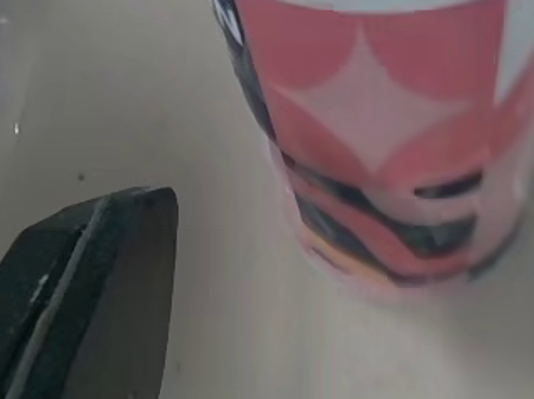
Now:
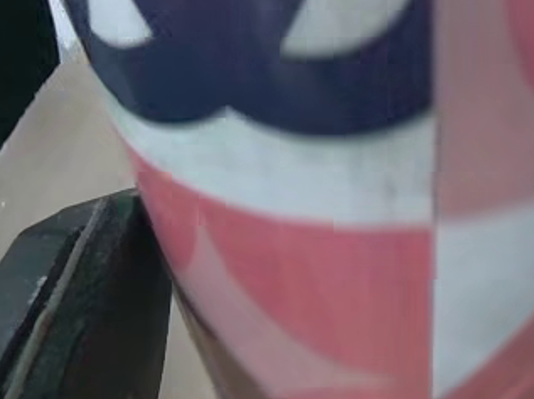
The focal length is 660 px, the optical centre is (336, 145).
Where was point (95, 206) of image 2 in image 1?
on the gripper
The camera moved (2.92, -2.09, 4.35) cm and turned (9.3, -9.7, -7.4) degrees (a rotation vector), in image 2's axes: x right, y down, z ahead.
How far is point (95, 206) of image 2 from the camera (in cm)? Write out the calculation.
In image 1: it moves with the camera, so can't triangulate
Depth by eye ≈ 7.8 cm
